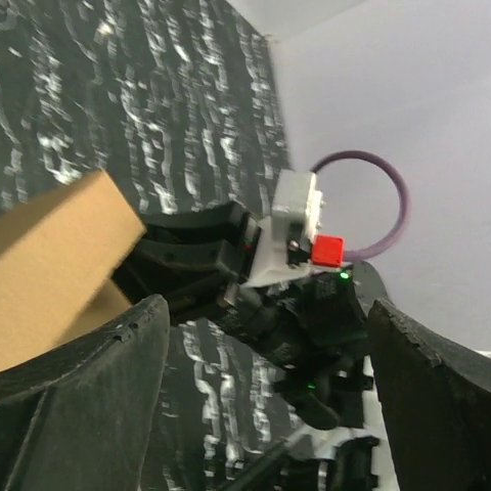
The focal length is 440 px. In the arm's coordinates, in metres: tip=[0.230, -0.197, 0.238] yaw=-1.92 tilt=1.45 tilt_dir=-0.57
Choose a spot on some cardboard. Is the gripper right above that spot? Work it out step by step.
Cardboard: at (20, 294)
Spot straight below the gripper: (22, 347)
Offset right in the picture ≈ -0.008 m
Offset up in the picture ≈ 0.025 m
Picture right, in the arm's axes = (cos(yaw), sin(yaw)) = (cos(-1.92), sin(-1.92)) = (-0.342, -0.940)
Picture up, in the arm's axes = (-sin(yaw), cos(yaw)) = (0.940, -0.342)
Move = offset right × picture right + offset up × picture up = -0.008 × (-0.342, -0.940) + 0.025 × (0.940, -0.342) = (0.026, -0.001) m
Target = tip + move = (0.230, -0.197) + (0.026, -0.001) = (0.256, -0.198) m
Length of the move = √(0.026² + (-0.001)²) = 0.026 m
Lined up (within 0.02 m)? 0.026 ≥ 0.02, so no
